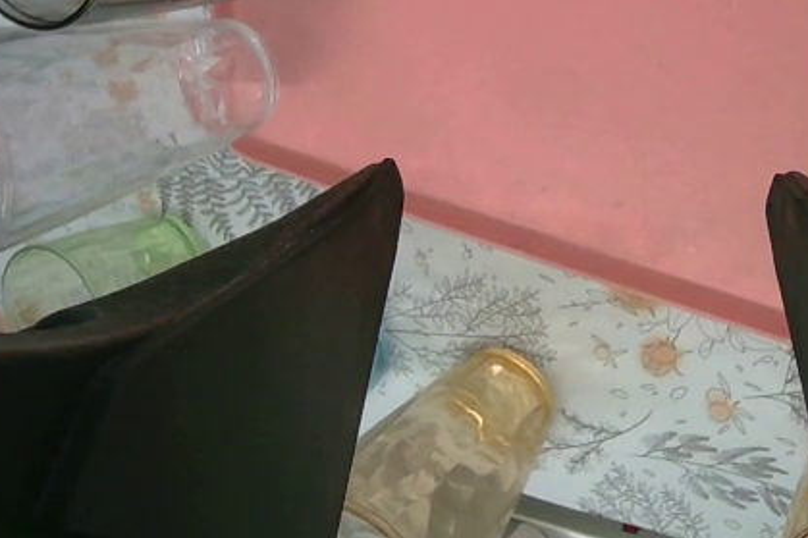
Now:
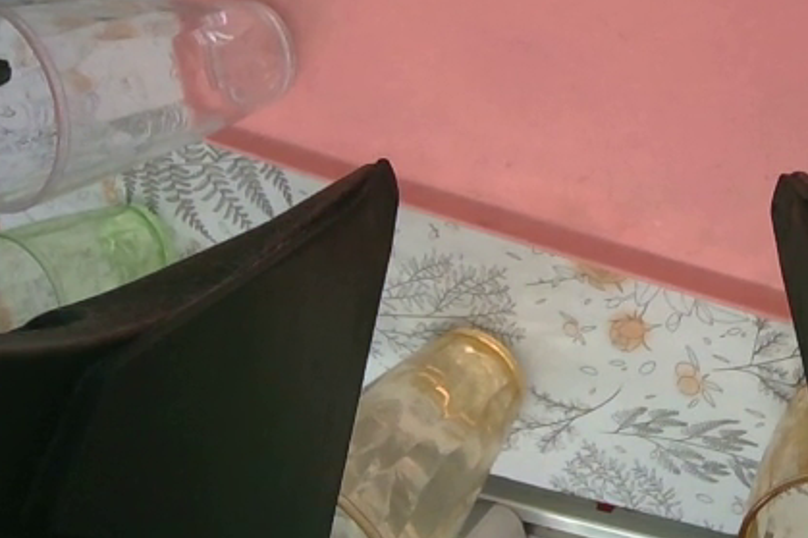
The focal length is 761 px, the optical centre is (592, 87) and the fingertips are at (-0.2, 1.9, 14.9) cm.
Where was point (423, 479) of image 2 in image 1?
[460, 502]
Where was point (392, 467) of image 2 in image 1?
[429, 491]
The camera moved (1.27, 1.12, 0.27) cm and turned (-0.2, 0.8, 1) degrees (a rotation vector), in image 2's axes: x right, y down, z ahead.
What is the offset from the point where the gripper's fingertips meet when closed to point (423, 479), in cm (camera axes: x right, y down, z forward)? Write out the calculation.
Match in image 1: (460, 502)
Lens distortion: small
Without the rotation = (460, 502) rotated by (0.2, -0.8, -1) degrees = (457, 502)
Disparity in x = 457 - 423 = 34 px
Pixels from centre = 457 - 592 = -135 px
Depth = (focal length * move right - pixels from centre * move ahead) / disparity = (761 * 1.27 - (-135) * 0.27) / 34 = (966.47 - (-36.45)) / 34 = 1002.92 / 34 = 29.5 cm
Right of the camera ~ -6.6 cm
Down from the camera ~ 15.4 cm
From the fingertips = (right, down, depth) - fingertips = (-6.6, 15.4, 29.5) - (-0.2, 1.9, 14.9) = (-6.4, 13.5, 14.6) cm
Between the fingers? no
